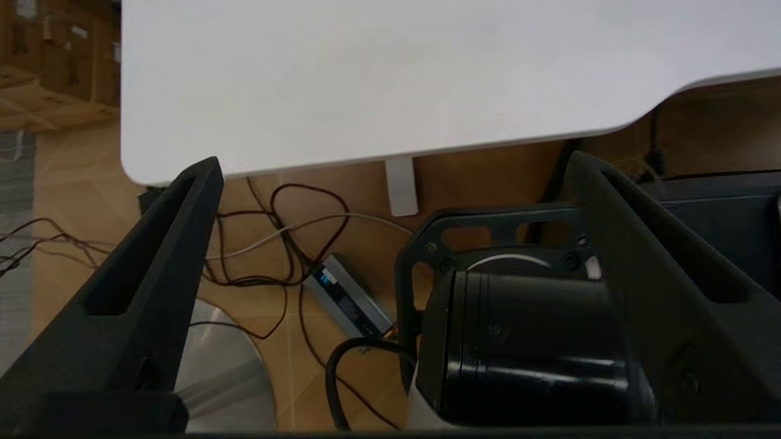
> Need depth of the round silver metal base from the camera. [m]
1.165
